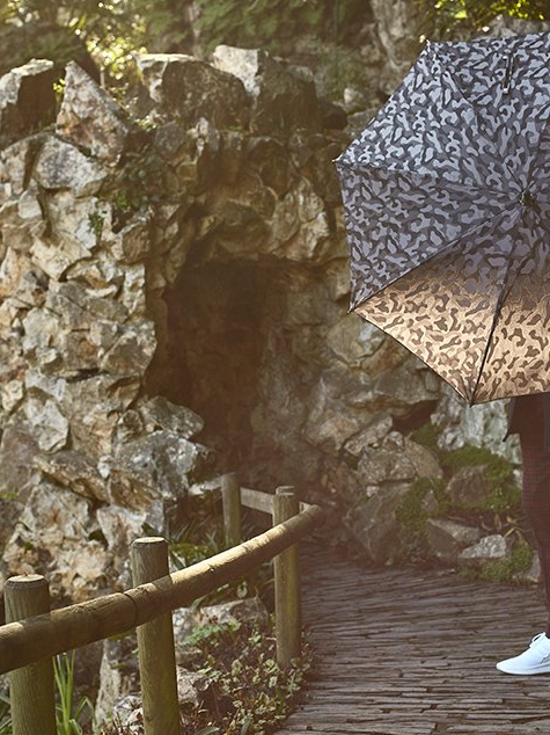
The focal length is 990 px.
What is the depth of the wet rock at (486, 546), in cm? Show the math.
Endpoints: (457, 556), (509, 546)
Physical size ≈ 37.9 cm
Apparent size = sqrt((509 - 457)^2 + (556 - 546)^2) = 53 px
Depth = focal length * physical size / apparent size = 990 * 37.9 / 53 = 707.9 cm
